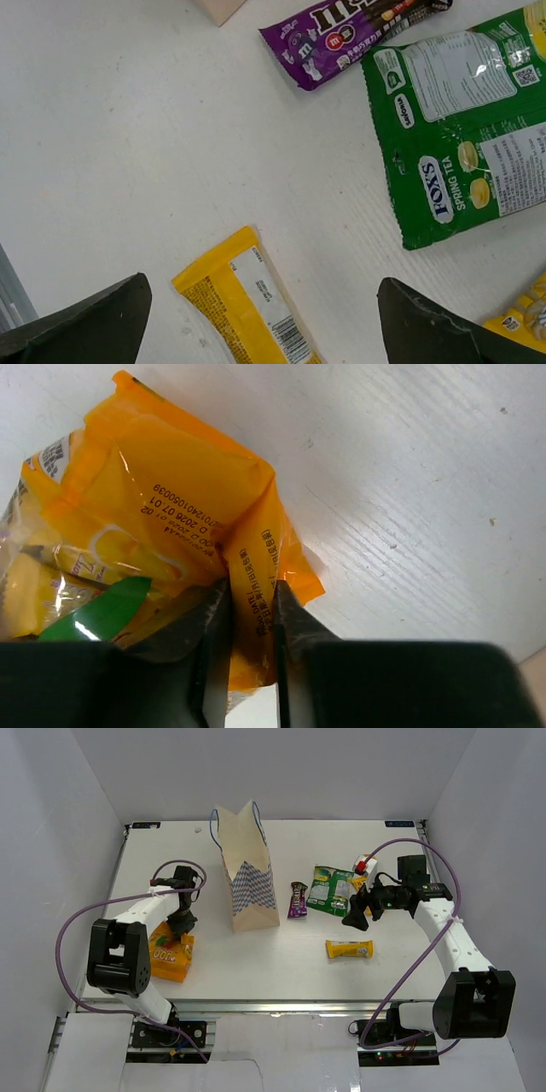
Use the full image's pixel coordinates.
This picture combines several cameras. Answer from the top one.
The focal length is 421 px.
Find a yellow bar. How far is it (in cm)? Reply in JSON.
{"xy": [259, 336], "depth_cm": 27.0}
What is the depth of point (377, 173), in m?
0.288
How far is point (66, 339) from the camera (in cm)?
9.3
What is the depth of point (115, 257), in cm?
31.5
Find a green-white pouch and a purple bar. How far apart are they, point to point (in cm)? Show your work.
Green-white pouch: at (484, 139), depth ≈ 25.2 cm
Purple bar: at (361, 25), depth ≈ 27.2 cm
Offset in the image plane ≈ 10.5 cm
Depth offset = 27.2 - 25.2 = 2.0 cm
Total distance = √(offset in the image plane² + depth offset²) = √(10.5² + 2.0²) = 10.7 cm
